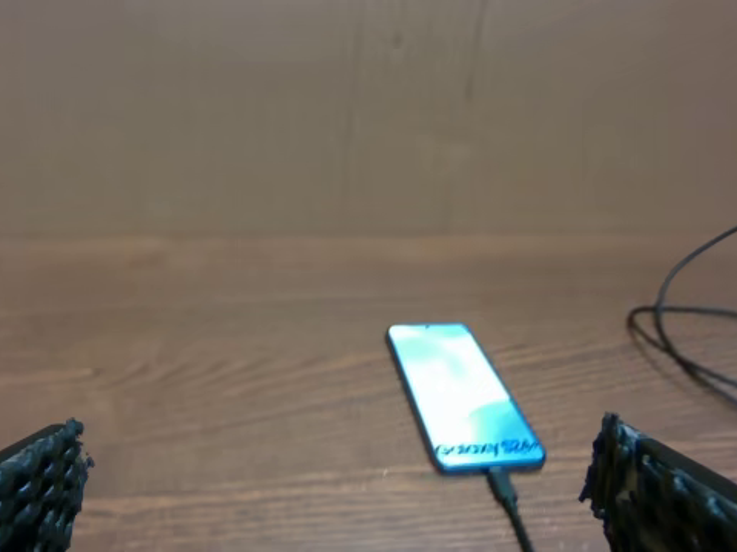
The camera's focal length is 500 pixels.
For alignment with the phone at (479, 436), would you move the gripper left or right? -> Aligning the TCP with the phone at (479, 436) requires a shift to the right.
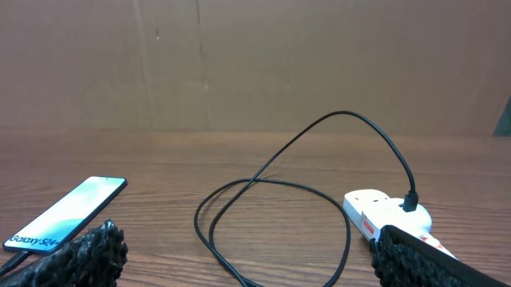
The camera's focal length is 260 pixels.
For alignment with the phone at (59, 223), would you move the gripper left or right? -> Aligning the TCP with the phone at (59, 223) requires a shift to the left.
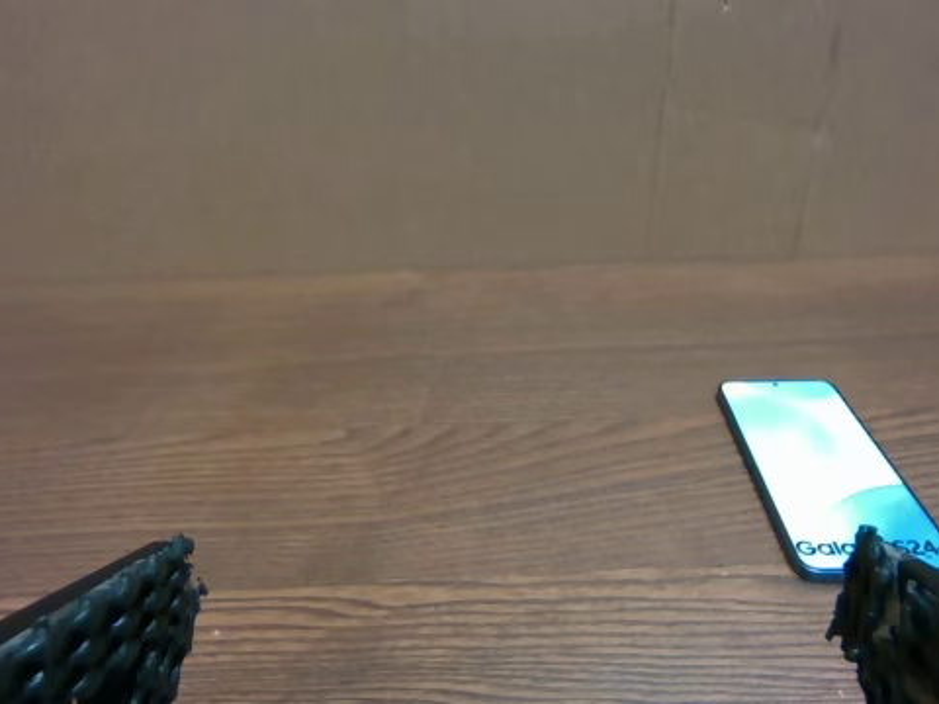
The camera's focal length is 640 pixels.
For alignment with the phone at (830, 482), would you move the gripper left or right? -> Aligning the TCP with the phone at (830, 482) requires a shift to the right.
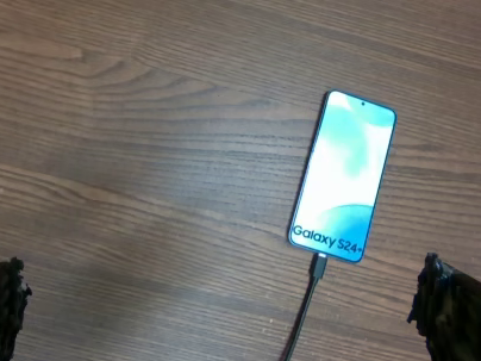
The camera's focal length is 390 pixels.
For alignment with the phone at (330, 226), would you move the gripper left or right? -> Aligning the TCP with the phone at (330, 226) requires a shift to the right.
